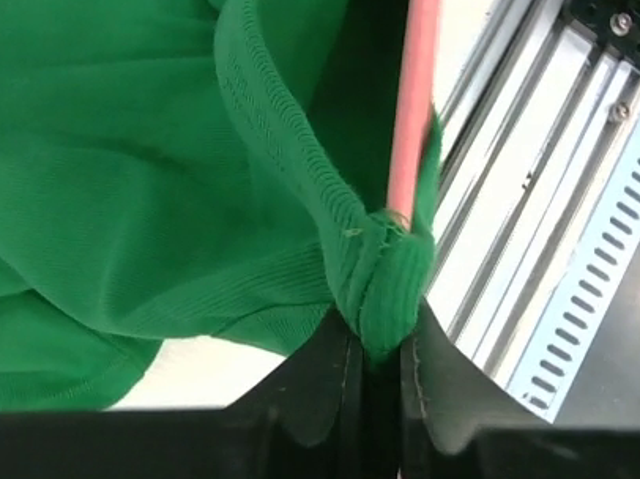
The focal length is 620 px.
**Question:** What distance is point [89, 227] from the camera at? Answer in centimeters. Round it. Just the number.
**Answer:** 26

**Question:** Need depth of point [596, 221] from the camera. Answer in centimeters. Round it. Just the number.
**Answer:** 37

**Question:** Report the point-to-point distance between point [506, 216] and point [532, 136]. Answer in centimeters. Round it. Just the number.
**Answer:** 5

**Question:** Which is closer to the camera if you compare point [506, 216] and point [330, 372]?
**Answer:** point [330, 372]

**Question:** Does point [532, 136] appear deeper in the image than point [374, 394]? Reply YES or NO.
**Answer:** YES.

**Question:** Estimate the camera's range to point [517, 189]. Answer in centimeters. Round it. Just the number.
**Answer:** 36

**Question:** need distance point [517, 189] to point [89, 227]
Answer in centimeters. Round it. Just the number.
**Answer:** 24

